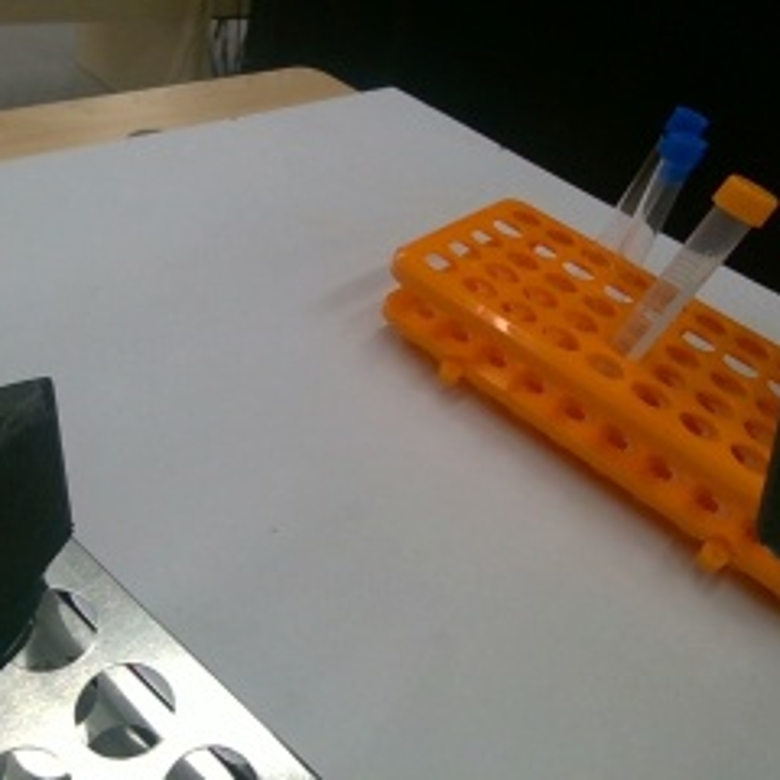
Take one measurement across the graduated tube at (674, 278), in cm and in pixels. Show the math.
Physical span: about 8.4 cm
Edges: (614, 345), (758, 186)
Span in the image = sqrt((758 - 614)^2 + (345 - 186)^2) = 215 px
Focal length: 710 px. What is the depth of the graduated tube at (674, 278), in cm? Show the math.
Depth = focal length * physical span / span in the image = 710 * 8.4 / 215 = 27.7 cm
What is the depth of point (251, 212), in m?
0.431
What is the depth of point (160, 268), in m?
0.371
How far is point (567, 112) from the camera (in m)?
1.158
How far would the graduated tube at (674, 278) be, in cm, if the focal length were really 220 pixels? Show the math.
Depth = focal length * physical span / span in the image = 220 * 8.4 / 215 = 8.6 cm
